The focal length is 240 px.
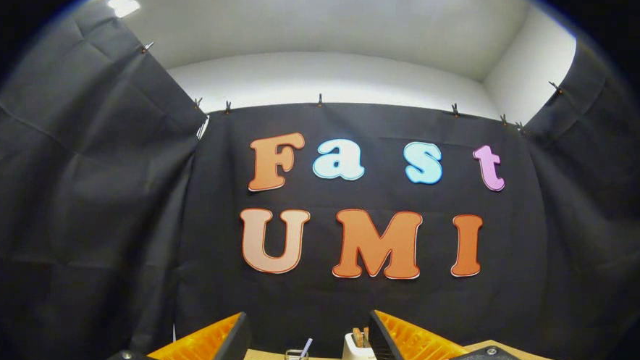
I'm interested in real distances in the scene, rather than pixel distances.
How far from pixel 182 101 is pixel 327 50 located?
5.407 ft

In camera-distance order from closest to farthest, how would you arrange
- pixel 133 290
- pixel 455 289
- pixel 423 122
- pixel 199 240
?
pixel 133 290 < pixel 455 289 < pixel 199 240 < pixel 423 122

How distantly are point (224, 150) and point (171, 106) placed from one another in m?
0.39

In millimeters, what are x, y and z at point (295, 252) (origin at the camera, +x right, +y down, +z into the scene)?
(-86, 293, 803)

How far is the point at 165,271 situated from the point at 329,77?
1958 mm

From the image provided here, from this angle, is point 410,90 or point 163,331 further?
point 410,90

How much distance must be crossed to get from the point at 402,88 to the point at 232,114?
4.737 ft

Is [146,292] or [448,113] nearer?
[146,292]

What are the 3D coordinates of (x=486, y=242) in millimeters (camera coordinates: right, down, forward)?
(700, 260, 777)

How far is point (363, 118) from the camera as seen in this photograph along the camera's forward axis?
110.1 centimetres

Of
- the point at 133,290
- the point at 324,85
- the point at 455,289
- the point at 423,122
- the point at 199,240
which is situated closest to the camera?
the point at 133,290

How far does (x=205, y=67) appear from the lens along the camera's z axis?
6.772 ft

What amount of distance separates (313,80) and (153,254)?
1.82m

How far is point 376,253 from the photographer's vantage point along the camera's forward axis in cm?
77.6

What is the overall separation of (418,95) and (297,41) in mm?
1264

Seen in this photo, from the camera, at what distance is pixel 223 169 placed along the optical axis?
1.00 m

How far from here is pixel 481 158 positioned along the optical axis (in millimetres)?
967

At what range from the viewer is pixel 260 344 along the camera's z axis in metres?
0.64

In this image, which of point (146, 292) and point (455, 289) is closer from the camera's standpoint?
point (146, 292)

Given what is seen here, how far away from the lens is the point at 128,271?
55.3cm

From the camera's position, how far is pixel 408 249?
777 mm

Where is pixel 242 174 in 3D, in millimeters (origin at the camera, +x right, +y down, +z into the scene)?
(-330, -32, 987)

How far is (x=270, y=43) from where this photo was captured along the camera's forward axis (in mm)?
1967
